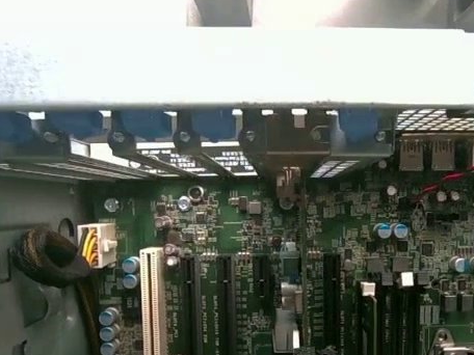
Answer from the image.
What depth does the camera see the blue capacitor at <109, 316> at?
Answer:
About 9.1 in
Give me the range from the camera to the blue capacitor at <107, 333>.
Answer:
About 9.1 in
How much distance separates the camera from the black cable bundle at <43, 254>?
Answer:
About 6.8 in
